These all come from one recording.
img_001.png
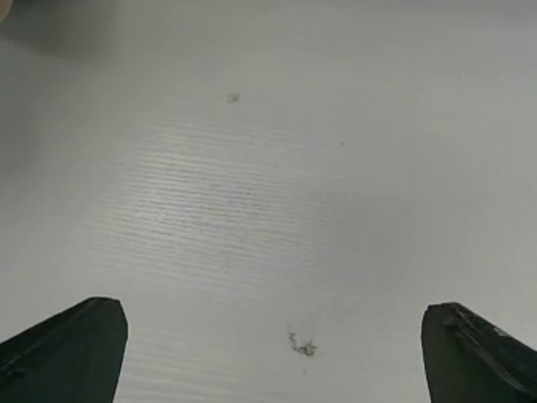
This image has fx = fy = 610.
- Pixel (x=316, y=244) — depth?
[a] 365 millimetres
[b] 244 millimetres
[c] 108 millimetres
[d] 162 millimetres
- [a] 365 millimetres
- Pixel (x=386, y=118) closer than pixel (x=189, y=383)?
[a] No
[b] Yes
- [a] No
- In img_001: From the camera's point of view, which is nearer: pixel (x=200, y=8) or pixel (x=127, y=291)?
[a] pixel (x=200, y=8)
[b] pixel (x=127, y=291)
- [b] pixel (x=127, y=291)
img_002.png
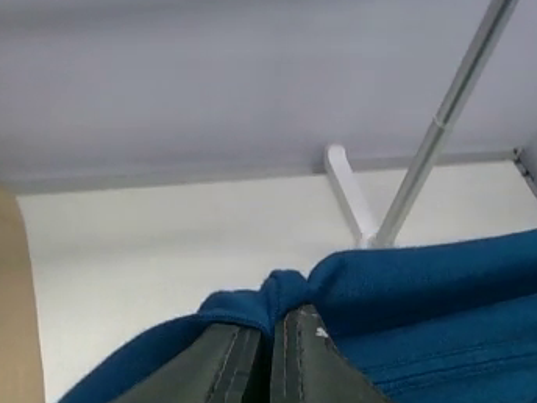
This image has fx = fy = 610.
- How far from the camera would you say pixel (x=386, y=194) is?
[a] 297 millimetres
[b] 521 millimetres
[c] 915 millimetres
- [c] 915 millimetres
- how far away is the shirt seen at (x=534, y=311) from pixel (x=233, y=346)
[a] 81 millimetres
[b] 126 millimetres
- [b] 126 millimetres
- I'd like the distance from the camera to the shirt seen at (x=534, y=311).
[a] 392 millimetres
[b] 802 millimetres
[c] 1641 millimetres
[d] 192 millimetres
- [d] 192 millimetres
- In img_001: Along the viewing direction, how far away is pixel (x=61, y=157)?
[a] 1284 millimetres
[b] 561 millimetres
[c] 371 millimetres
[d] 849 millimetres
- [c] 371 millimetres
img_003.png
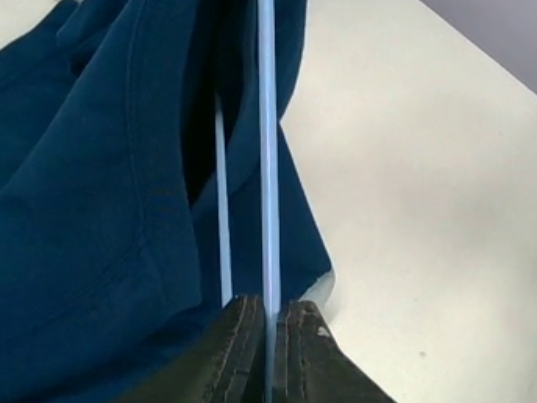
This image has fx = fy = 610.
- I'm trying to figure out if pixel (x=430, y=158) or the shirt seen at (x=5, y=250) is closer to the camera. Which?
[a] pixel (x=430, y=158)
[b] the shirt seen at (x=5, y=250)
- [b] the shirt seen at (x=5, y=250)
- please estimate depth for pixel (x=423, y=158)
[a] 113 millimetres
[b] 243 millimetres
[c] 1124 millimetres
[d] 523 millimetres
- [d] 523 millimetres
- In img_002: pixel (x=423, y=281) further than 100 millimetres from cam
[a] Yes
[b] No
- [a] Yes
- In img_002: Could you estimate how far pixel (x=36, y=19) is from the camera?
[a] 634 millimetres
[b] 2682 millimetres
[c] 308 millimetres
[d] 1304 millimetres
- [a] 634 millimetres
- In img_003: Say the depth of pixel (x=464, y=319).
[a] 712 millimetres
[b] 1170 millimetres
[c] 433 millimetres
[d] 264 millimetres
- [c] 433 millimetres
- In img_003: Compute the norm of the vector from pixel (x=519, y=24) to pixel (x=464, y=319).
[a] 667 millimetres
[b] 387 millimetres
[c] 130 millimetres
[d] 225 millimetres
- [b] 387 millimetres
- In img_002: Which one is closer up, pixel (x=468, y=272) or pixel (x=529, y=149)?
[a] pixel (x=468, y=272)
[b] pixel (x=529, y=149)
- [a] pixel (x=468, y=272)
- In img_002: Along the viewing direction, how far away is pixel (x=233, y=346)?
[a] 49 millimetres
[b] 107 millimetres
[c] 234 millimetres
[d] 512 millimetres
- [b] 107 millimetres
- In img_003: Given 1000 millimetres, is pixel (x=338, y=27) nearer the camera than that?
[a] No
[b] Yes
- [b] Yes
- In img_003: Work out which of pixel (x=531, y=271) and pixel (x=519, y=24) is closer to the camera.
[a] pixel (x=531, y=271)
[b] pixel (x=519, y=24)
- [a] pixel (x=531, y=271)
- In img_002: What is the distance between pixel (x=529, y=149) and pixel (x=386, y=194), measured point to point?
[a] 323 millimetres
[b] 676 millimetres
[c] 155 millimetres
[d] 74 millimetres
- [a] 323 millimetres
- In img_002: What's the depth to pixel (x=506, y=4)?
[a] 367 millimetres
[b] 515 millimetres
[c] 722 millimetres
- [b] 515 millimetres
